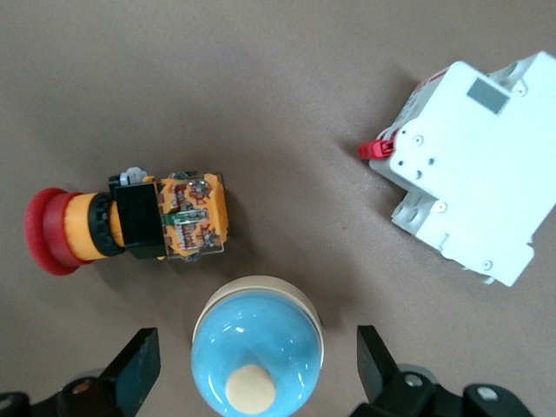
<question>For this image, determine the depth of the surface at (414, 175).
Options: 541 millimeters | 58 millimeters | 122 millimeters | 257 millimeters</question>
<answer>122 millimeters</answer>
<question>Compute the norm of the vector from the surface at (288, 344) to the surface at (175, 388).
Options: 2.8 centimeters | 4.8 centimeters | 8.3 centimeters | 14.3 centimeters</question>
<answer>8.3 centimeters</answer>
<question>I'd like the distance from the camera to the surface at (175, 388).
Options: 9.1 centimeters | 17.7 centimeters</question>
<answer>17.7 centimeters</answer>
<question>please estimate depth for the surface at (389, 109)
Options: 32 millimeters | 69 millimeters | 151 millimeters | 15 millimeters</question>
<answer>151 millimeters</answer>
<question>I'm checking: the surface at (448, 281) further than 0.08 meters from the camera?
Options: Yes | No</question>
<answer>Yes</answer>
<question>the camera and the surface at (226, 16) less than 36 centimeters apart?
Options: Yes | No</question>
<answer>Yes</answer>
